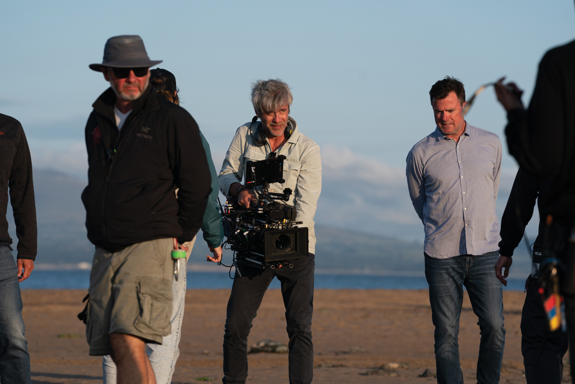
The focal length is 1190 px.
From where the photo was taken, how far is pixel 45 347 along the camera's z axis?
20.7 m

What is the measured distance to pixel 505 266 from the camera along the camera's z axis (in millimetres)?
9055

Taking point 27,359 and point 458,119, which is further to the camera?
point 458,119

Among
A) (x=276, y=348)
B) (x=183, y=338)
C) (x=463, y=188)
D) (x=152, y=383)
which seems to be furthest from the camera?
(x=183, y=338)

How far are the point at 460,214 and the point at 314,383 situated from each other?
3.75 meters

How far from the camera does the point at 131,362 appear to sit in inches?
237

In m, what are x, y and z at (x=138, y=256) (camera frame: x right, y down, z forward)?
(-0.78, 0.33, 6.23)

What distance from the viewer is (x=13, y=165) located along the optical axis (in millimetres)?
8523

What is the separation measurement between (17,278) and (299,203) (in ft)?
7.72

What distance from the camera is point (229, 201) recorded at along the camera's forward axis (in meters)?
9.64

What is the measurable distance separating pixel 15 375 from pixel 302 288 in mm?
2450

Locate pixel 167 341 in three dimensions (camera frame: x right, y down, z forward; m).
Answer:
(-0.79, 0.98, 7.85)

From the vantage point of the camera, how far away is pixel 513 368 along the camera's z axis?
54.4 ft

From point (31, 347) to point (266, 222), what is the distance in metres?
12.8

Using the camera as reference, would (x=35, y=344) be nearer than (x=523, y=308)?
No

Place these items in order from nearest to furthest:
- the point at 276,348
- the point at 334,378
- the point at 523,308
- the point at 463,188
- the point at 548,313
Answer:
1. the point at 548,313
2. the point at 523,308
3. the point at 463,188
4. the point at 334,378
5. the point at 276,348

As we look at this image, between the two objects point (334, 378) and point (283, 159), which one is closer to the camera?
point (283, 159)

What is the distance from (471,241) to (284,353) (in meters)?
10.6

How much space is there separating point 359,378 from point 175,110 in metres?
7.38

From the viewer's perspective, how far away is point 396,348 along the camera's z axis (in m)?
21.3

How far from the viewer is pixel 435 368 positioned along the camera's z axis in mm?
16297

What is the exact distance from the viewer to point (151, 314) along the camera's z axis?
6141 mm

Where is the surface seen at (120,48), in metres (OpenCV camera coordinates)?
(-0.91, -0.78, 6.50)
